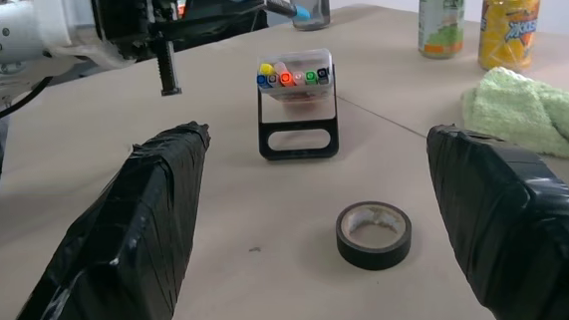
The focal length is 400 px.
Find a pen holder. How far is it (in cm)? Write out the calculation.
Pixel: (297, 79)
Edges: (293, 52), (299, 158)
Apparent span = √((299 - 293)² + (158 - 52)²) = 106 px
Physical span ≈ 10.0 cm
Depth = focal length · physical span / apparent span = 400 · 10.0 / 106 = 37.7 cm
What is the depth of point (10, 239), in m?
0.337
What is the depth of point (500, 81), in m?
0.389
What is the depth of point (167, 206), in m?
0.071
